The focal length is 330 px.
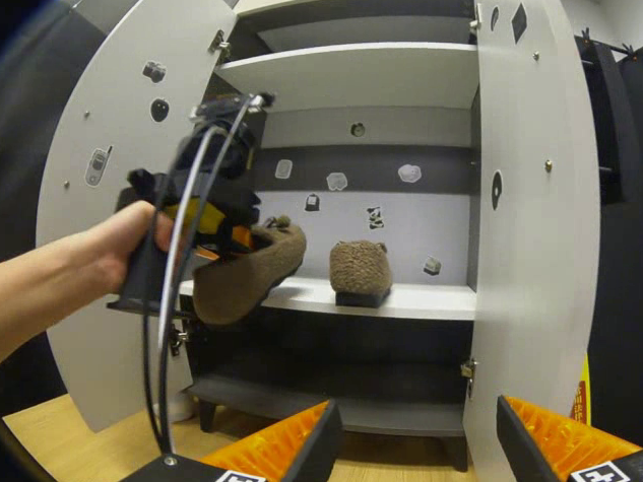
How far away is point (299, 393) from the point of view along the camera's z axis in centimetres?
49.3

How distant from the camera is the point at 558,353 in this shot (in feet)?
0.425

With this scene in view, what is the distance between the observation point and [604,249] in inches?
25.82

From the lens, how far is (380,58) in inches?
19.23

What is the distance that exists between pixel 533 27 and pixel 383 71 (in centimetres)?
42.6

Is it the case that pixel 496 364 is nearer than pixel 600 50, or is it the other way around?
pixel 496 364

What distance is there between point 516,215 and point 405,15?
1.942ft

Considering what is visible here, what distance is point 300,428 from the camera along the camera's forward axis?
0.122m

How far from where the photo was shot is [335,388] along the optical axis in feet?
1.689

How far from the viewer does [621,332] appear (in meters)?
0.613

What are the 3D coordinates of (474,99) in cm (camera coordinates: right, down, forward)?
(29.7, -34.2, 56.2)

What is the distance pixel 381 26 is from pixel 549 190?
0.654 meters

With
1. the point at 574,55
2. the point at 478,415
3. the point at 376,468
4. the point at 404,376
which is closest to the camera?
the point at 574,55

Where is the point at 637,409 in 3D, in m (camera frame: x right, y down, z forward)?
(0.896, 0.602, 0.487)

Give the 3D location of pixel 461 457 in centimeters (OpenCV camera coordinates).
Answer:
(18.7, 38.5, 36.3)

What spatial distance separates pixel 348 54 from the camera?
19.17 inches

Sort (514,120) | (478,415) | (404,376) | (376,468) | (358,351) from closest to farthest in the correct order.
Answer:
1. (514,120)
2. (478,415)
3. (376,468)
4. (404,376)
5. (358,351)

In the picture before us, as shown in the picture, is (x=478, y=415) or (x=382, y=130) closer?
(x=478, y=415)

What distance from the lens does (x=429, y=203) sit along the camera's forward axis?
67.3 cm

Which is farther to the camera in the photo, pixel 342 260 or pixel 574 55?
pixel 342 260

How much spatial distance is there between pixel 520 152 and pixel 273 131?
672 millimetres

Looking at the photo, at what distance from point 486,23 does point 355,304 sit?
479 mm

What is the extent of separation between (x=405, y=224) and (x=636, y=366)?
0.880 meters
